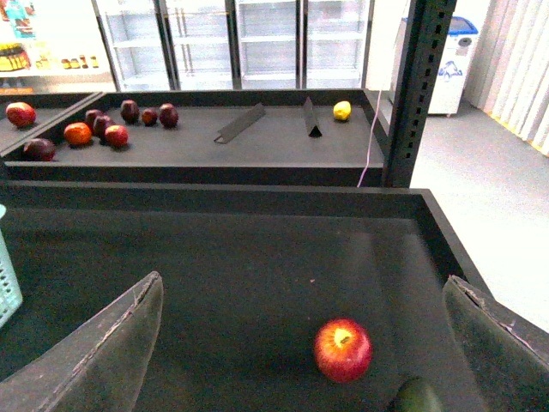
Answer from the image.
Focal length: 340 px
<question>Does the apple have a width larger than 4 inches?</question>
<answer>nope</answer>
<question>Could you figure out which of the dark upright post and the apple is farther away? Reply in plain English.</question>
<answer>The dark upright post is deeper.</answer>
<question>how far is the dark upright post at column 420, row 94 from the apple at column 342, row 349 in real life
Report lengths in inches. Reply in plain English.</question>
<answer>Around 19.9 inches, point to point.</answer>
